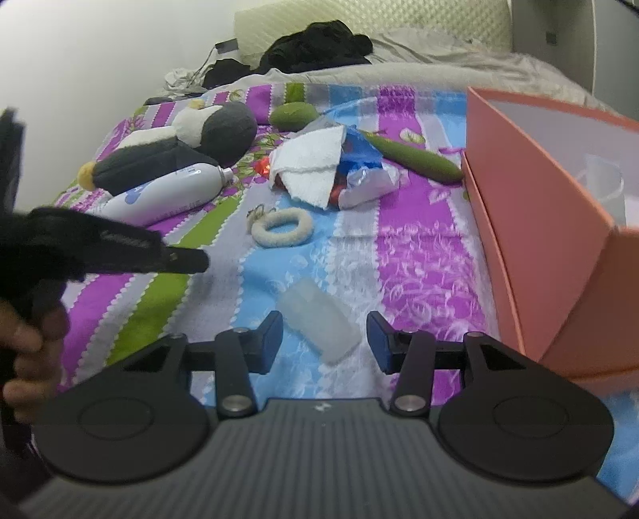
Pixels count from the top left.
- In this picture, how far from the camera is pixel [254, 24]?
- Depth: 1528 mm.
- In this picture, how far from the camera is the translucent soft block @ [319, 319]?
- Depth: 191 mm.
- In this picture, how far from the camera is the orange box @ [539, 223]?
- Depth: 118 mm.
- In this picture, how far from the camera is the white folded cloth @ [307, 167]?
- Depth: 334 mm.
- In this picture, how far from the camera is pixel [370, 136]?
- Depth: 419 mm.
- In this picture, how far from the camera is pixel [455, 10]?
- Depth: 1258 mm.
